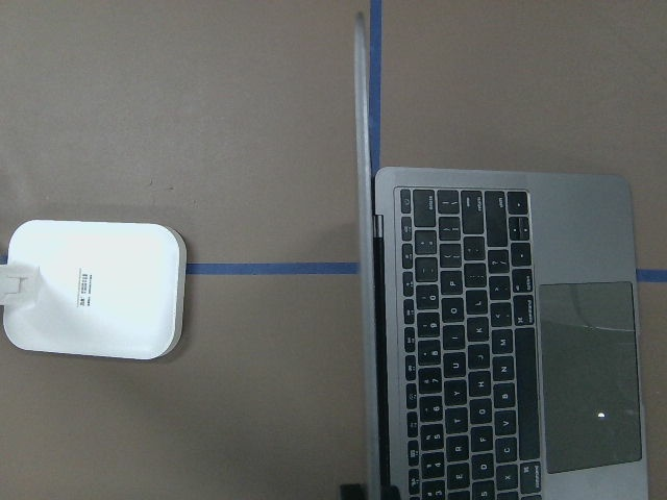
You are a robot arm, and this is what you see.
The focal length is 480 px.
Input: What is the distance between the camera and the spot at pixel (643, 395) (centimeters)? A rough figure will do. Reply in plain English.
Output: 36 cm or so.
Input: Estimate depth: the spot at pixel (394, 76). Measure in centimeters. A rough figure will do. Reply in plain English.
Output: Somewhere near 41 cm.
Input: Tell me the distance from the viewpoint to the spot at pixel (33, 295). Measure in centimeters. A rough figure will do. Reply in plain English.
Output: Close to 43 cm.
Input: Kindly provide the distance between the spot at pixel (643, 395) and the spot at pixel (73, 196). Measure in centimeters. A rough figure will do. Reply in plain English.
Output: ~51 cm
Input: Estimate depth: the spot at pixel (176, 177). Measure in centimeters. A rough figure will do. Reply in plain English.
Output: It's 44 cm away.
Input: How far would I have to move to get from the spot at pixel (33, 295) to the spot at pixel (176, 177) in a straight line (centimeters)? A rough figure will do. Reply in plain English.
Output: About 16 cm.
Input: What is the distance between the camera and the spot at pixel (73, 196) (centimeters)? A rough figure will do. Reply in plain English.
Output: I'd say 45 cm.
